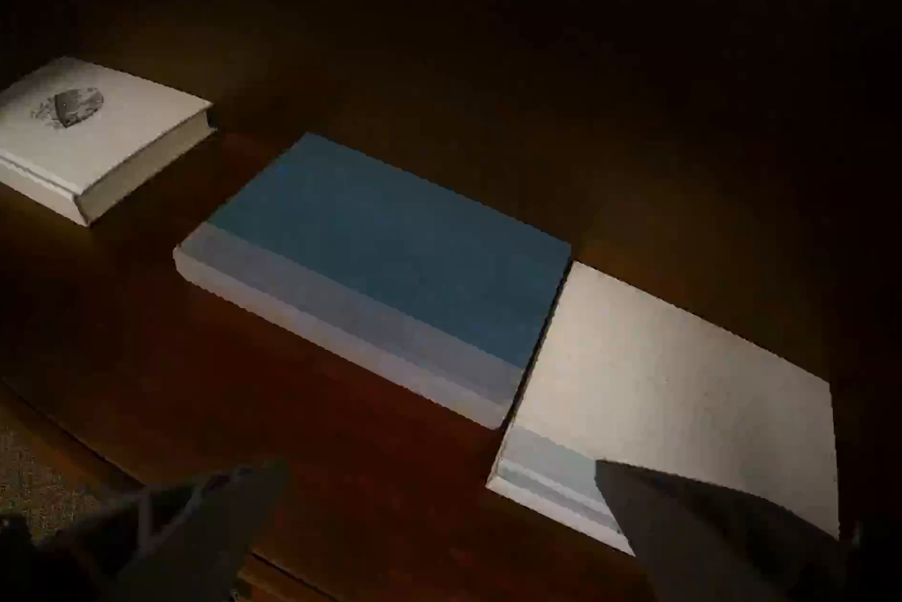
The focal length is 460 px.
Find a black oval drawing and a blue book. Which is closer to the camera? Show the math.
Black oval drawing: pixel (79, 106), depth ≈ 36.5 cm
Blue book: pixel (388, 270), depth ≈ 31.0 cm
Comparison: 31.0 < 36.5
Answer: blue book
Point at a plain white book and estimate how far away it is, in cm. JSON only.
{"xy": [677, 389], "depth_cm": 30.9}
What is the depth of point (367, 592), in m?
0.23
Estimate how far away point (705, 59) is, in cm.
22.9
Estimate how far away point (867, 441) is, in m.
0.32
